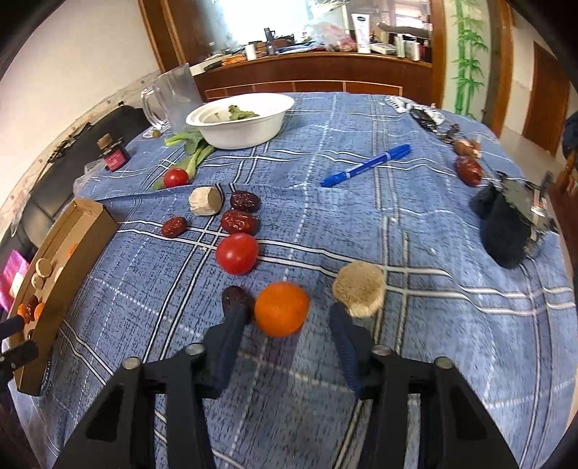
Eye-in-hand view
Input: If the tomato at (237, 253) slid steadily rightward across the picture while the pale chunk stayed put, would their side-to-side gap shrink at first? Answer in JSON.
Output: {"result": "yes"}
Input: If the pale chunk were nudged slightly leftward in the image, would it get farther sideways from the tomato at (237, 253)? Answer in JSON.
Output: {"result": "no"}
